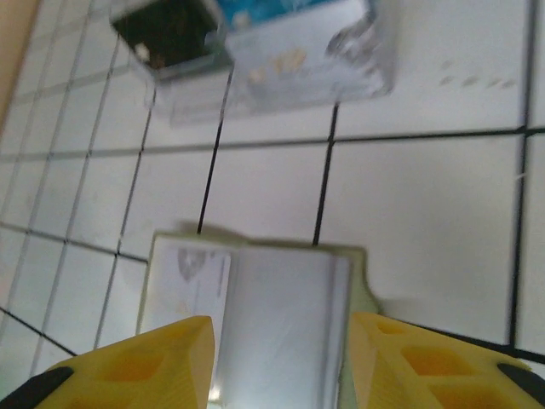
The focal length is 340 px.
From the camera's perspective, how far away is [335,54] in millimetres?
189

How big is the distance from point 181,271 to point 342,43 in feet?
0.585

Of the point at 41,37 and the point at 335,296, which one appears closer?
the point at 335,296

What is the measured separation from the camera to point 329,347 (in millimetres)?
182

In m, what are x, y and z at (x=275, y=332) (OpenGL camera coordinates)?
(0.002, -0.073, -0.196)

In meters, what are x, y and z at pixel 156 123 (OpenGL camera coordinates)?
(-0.111, 0.081, -0.321)

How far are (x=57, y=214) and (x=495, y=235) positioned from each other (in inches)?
16.80

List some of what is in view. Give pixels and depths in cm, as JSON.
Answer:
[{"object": "pale printed card", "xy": [192, 281], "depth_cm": 23.7}]

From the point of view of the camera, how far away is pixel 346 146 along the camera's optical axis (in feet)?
0.676

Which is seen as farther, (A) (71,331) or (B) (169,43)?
(A) (71,331)

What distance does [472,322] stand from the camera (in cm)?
15.2

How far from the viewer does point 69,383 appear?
0.195ft

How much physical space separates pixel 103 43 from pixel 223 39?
0.289 m

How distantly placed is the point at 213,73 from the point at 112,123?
17.6 centimetres

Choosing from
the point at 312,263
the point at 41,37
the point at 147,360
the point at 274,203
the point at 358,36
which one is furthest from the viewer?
the point at 41,37

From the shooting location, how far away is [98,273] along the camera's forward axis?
1.050 ft

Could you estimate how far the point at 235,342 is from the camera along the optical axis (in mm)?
208

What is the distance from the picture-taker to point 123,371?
7.0cm
